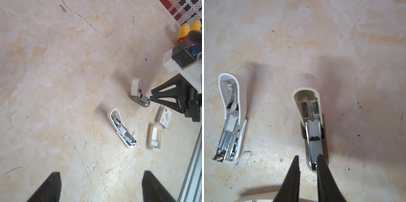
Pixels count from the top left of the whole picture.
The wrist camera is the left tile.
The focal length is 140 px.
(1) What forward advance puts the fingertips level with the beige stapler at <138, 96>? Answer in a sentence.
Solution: For the fingertips to be even with the beige stapler at <138, 96>, the arm must advance 28.2 cm.
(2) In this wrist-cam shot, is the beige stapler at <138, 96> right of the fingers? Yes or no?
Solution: yes
